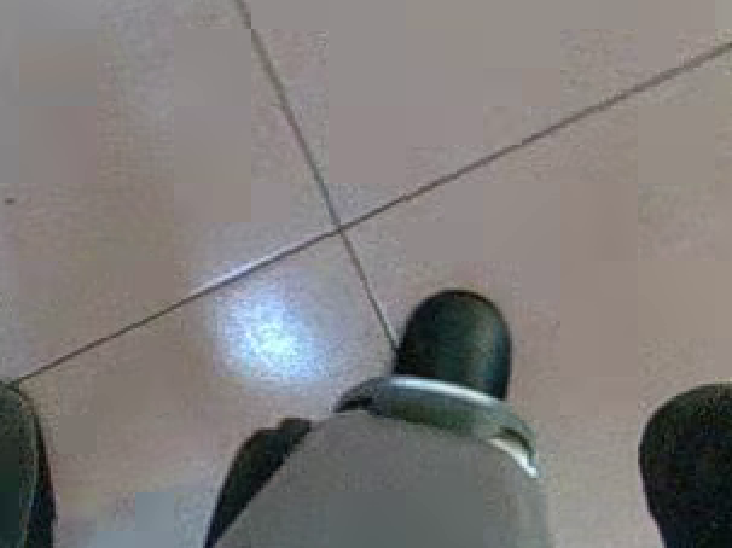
Q: What is the depth value of pixel (138, 295)?
A: 633 millimeters
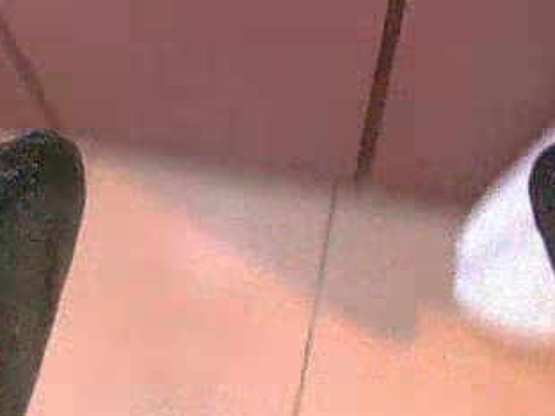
Q: What is the depth value of pixel (422, 61)?
A: 566 millimeters
